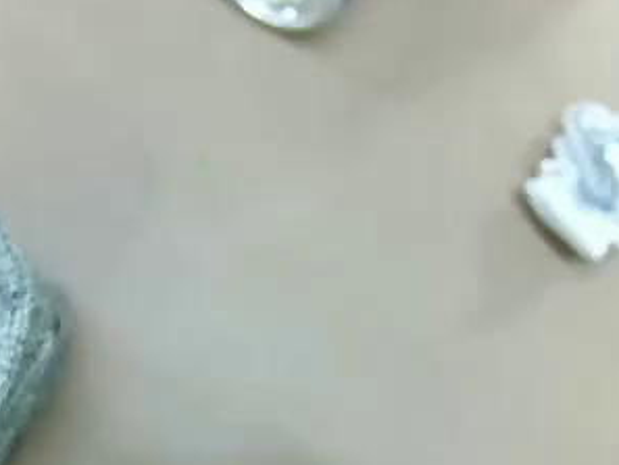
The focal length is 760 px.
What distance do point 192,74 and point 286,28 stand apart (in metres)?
0.041

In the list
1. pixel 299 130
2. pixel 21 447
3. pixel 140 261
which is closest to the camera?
pixel 21 447

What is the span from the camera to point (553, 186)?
0.918ft

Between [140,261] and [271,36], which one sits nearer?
[140,261]

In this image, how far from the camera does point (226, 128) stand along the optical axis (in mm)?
270

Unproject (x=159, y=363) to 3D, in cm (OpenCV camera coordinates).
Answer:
(-4.9, 4.3, 24.5)

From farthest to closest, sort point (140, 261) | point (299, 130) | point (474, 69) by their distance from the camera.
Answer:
point (474, 69)
point (299, 130)
point (140, 261)

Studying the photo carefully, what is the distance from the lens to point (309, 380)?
255mm

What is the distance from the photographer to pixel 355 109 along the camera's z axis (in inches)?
11.19

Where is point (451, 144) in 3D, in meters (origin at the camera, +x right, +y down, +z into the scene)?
(0.055, -0.034, 0.291)

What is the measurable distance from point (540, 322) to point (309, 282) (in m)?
0.092

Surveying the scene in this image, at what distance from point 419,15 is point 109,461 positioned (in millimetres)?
208

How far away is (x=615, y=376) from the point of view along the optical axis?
286mm

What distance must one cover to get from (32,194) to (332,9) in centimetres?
12.2

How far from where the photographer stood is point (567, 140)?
289 millimetres

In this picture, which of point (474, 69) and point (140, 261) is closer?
point (140, 261)

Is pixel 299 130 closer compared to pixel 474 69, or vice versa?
pixel 299 130

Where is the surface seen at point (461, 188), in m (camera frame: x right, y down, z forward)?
(0.058, -0.017, 0.287)

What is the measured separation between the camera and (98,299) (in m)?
0.245

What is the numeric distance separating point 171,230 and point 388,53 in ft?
0.363

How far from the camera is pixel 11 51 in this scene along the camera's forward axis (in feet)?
0.848

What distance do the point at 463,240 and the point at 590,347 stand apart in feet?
0.220

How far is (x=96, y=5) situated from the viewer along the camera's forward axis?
270 mm
